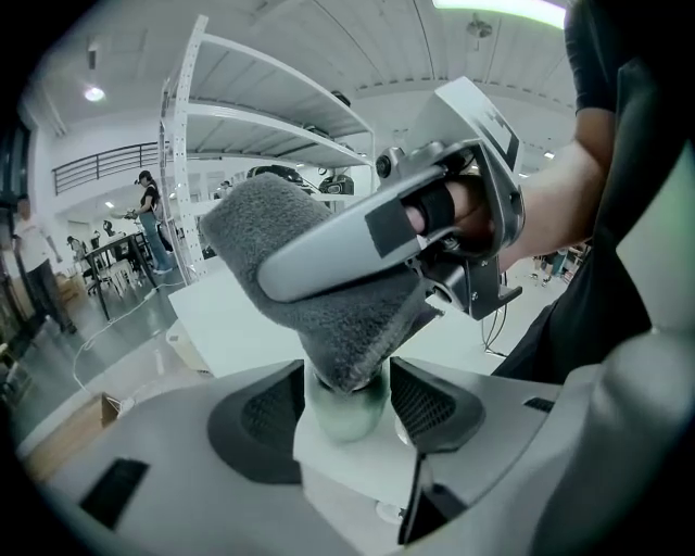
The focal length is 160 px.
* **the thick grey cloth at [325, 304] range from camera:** 9.7cm
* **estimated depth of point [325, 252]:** 8.0cm
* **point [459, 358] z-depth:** 21.4cm
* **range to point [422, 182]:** 7.9cm
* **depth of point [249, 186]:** 8.2cm
